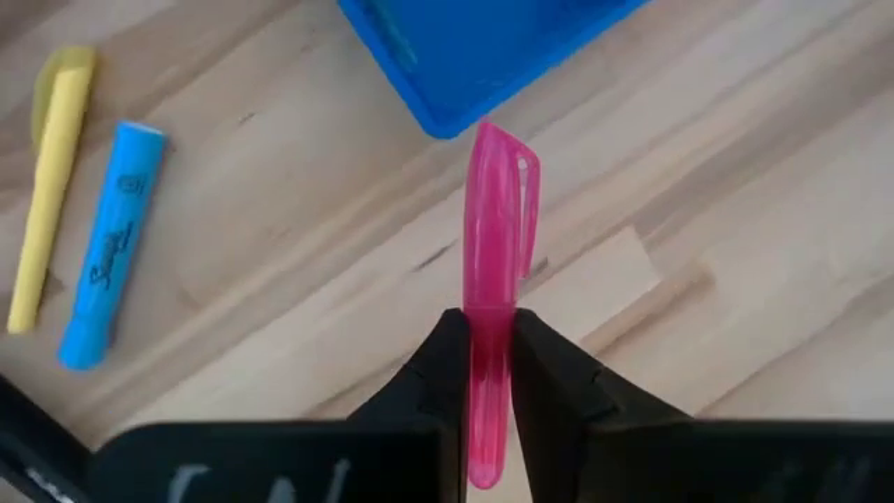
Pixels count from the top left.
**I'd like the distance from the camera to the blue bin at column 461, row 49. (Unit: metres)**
0.217 metres

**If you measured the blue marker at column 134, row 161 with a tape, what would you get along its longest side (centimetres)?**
11.9 centimetres

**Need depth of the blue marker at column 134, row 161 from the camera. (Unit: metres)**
0.196 metres

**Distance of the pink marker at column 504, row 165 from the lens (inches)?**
3.8 inches

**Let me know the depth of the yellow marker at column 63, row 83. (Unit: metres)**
0.191 metres

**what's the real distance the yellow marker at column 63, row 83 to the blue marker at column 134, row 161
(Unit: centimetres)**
4.2 centimetres

